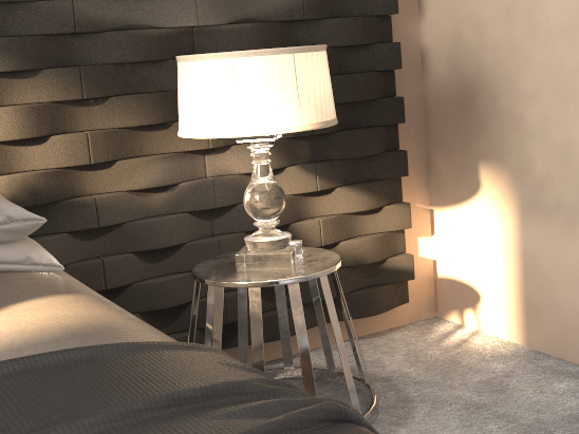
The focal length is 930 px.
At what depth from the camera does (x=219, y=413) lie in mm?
1275

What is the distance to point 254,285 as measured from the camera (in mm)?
2573

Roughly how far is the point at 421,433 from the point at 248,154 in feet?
3.56

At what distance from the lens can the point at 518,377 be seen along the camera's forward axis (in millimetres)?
2994

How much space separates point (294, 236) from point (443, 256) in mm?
687

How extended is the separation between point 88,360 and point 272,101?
3.77ft

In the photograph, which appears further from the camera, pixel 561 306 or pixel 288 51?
pixel 561 306

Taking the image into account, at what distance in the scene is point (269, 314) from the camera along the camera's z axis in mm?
3242

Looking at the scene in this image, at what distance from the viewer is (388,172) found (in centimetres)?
343

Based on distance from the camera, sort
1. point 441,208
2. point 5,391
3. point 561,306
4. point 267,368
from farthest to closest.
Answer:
point 441,208
point 267,368
point 561,306
point 5,391

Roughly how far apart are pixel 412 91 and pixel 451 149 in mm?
276

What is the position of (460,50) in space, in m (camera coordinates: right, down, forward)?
(0.62, -0.60, 3.34)

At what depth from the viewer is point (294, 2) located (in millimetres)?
3146

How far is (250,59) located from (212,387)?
1.30 m

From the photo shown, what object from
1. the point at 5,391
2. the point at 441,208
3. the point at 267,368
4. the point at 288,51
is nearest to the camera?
the point at 5,391

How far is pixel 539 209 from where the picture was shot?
122 inches

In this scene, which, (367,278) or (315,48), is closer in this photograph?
(315,48)

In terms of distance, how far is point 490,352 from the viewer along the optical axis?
3254 millimetres

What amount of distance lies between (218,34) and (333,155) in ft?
2.00

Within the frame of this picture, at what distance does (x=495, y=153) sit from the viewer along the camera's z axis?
326 cm

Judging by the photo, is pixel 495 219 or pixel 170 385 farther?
pixel 495 219

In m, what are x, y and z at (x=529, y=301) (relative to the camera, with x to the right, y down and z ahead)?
(0.84, 0.29, 3.22)

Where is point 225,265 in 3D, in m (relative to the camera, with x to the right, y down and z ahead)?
(-0.19, 0.15, 2.80)
